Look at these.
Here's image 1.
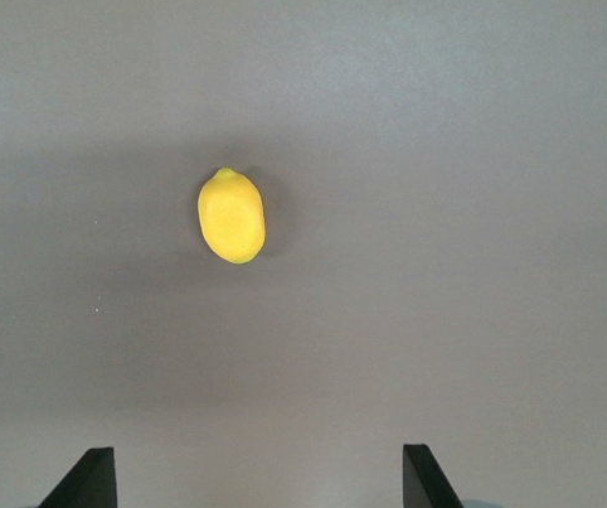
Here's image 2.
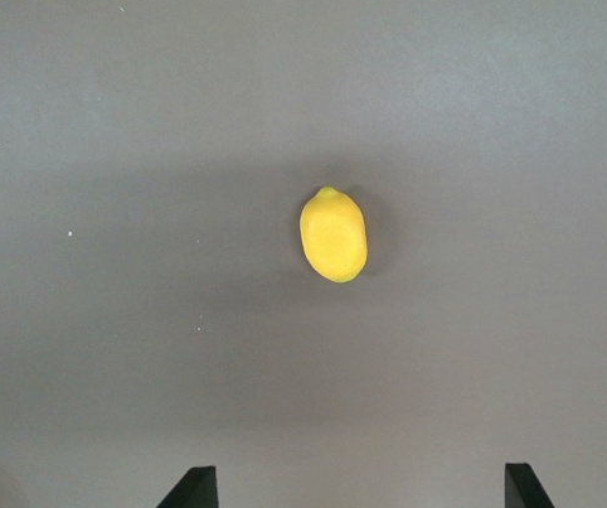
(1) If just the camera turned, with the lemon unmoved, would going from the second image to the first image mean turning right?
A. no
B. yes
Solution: B. yes
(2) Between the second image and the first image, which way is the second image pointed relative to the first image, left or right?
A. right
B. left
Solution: B. left
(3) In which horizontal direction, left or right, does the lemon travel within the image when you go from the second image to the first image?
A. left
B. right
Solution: A. left
